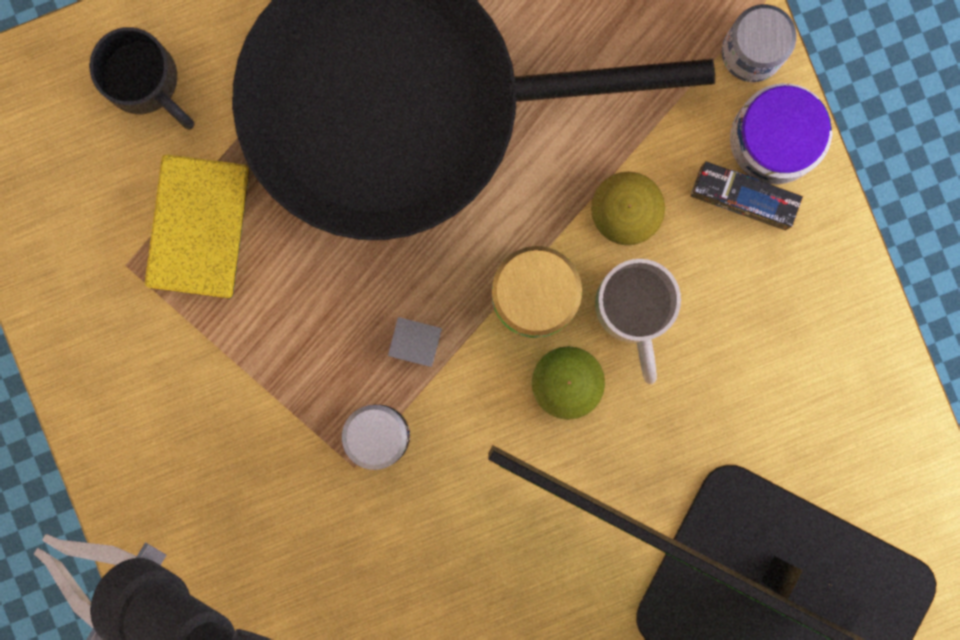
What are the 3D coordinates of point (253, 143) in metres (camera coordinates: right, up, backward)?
(-0.191, 0.149, -3.003)

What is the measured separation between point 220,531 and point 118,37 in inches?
16.85

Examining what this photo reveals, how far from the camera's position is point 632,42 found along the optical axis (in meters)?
3.036

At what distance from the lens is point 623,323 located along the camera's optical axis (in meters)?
3.029

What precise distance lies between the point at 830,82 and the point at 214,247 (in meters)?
0.964

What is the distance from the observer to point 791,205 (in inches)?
116.72

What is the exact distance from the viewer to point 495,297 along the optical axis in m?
2.923

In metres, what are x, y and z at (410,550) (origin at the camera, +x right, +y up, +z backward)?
(-0.059, -0.196, -3.029)

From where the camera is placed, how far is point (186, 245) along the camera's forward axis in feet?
9.867

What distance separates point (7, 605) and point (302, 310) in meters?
0.839

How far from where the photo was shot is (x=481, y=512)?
119.29 inches

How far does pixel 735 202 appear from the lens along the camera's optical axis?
2.965 meters

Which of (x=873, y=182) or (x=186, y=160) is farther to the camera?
(x=873, y=182)

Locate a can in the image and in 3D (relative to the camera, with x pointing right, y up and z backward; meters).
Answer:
(536, 291), at (0.046, 0.023, -2.921)

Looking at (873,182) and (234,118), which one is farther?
(873,182)

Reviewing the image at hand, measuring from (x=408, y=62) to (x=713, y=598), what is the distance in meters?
0.525

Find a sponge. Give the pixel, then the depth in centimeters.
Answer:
(197,226), 300.8 centimeters

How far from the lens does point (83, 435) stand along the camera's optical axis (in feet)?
9.948
